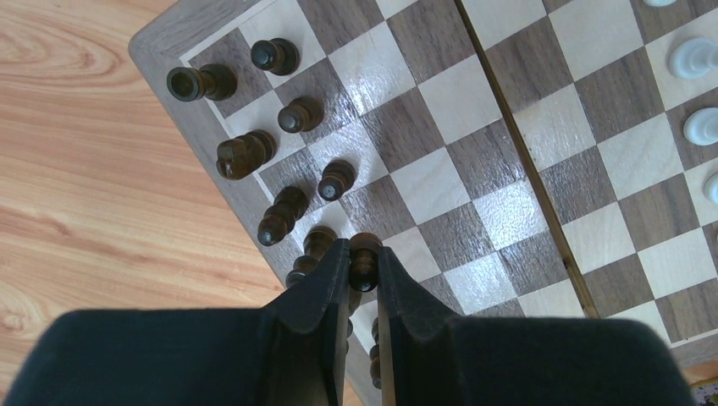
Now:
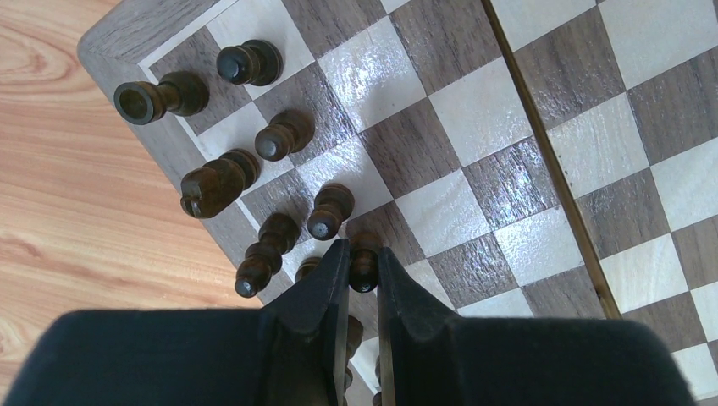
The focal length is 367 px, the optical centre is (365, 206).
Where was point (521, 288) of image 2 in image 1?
[497, 253]
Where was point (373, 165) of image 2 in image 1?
[372, 144]
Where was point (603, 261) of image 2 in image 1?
[564, 227]
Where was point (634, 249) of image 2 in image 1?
[589, 216]
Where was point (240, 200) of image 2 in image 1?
[258, 175]
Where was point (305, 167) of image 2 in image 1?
[315, 146]
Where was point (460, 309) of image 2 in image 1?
[446, 274]
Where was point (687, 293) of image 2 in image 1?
[635, 254]
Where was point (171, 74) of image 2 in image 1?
[208, 65]
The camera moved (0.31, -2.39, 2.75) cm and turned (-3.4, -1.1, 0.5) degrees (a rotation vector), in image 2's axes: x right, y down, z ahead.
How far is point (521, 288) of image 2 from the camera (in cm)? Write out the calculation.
Match in image 1: (497, 253)
Lens distortion: small
Without the rotation = (497, 253) rotated by (3.4, 1.1, -0.5) degrees = (505, 230)
Shift in y = 230 − 288 = -58 px
Pixels from centre = 230 − 206 = 24 px
Depth = (focal length × move down − pixels from centre × move ahead) / shift = (367 × (-2.39) − 24 × 2.75) / (-58) = (-877.13 − 66) / (-58) = -943.13 / (-58) = 16.3 cm
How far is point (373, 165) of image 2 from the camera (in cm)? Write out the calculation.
Match in image 1: (372, 144)
Lens distortion: small
Without the rotation = (372, 144) rotated by (3.4, 1.1, -0.5) degrees = (379, 121)
Shift in y = 121 − 165 = -44 px
Pixels from centre = 121 − 206 = -85 px
Depth = (focal length × move down − pixels from centre × move ahead) / shift = (367 × (-2.39) − (-85) × 2.75) / (-44) = (-877.13 − (-233.75)) / (-44) = -643.38 / (-44) = 14.6 cm
